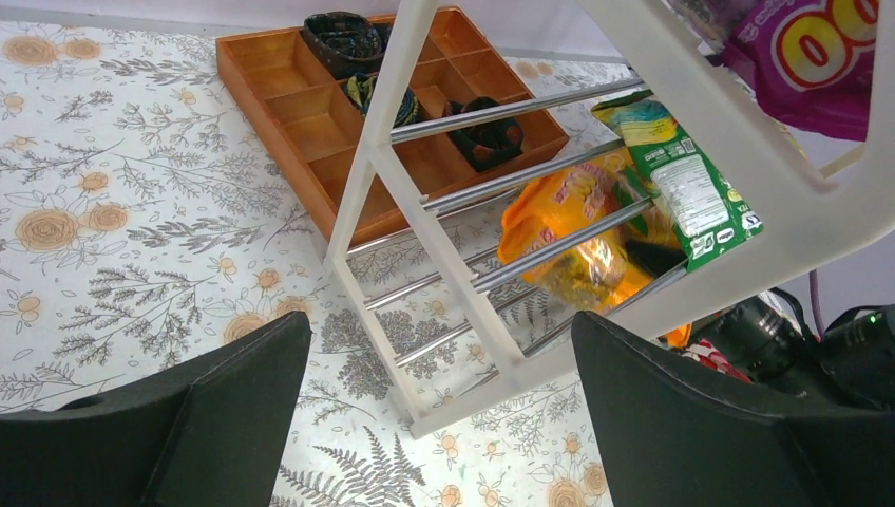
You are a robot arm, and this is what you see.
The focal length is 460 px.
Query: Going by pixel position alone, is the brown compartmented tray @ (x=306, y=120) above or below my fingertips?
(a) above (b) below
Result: (a)
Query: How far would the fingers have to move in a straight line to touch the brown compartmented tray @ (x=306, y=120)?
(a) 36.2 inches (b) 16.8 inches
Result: (b)
